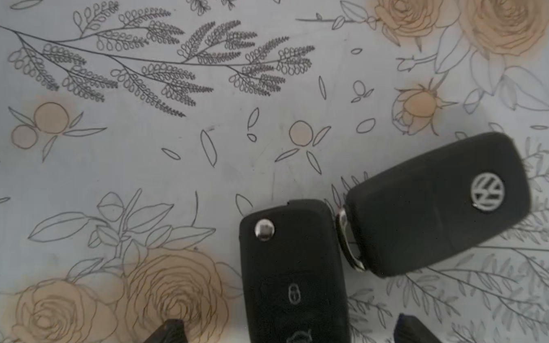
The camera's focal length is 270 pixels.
(1) Point (x=119, y=47) — depth? Tell me briefly.
Solution: 10.2 centimeters.
(2) How far into the scene is point (x=356, y=246), counting from the camera? Tell me briefly.
Solution: Around 9.6 centimeters.
(3) From where this photo was taken, how far away is point (x=284, y=171)? Tell me briefly.
Solution: Point (x=284, y=171) sits about 10.4 centimeters away.
(4) How far are point (x=119, y=47) and point (x=117, y=9) from each other? Tell me briefly.
Solution: It comes to 1.3 centimeters.
(5) Can you measure point (x=386, y=183) to point (x=419, y=237)? Tell me briefly.
Solution: Close to 2.0 centimeters.
